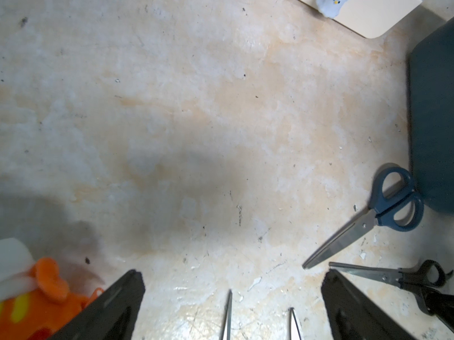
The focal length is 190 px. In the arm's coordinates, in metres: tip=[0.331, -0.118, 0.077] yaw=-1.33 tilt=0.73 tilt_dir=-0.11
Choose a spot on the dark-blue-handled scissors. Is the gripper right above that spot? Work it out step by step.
Dark-blue-handled scissors: pixel (384, 207)
Going straight down, the gripper lands at: (213, 254)
Offset right in the image ≈ 0.180 m
Offset up in the image ≈ 0.037 m
Image right, in the arm's axes = (cos(yaw), sin(yaw)) = (cos(-1.33), sin(-1.33)) = (0.238, -0.971)
Image up, in the arm's axes = (-sin(yaw), cos(yaw)) = (0.971, 0.238)
Move = offset right * image right + offset up * image up = 0.180 * (0.238, -0.971) + 0.037 * (0.971, 0.238) = (0.079, -0.166) m
Target = tip + move = (0.331, -0.118) + (0.079, -0.166) = (0.410, -0.284) m
Distance to move = sqrt(0.079^2 + (-0.166)^2) = 0.184 m
Lined up (within 0.02 m)? 0.184 >= 0.02, so no
